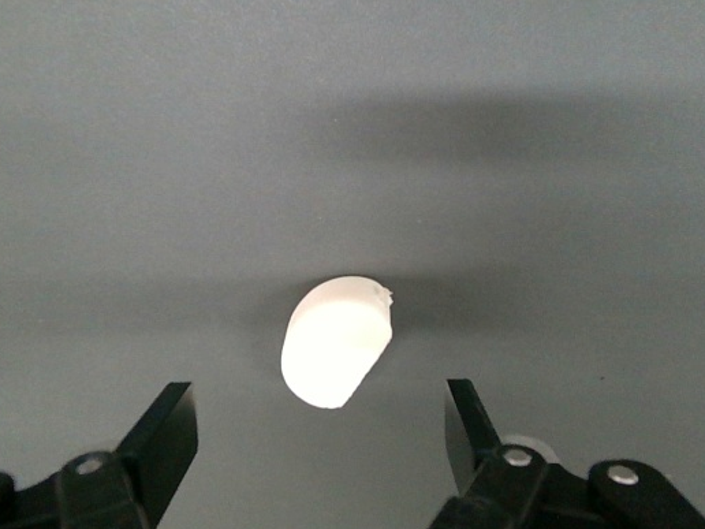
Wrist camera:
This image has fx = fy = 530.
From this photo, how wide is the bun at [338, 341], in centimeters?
4.7

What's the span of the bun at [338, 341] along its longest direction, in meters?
0.067

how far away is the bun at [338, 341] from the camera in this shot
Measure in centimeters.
24.8

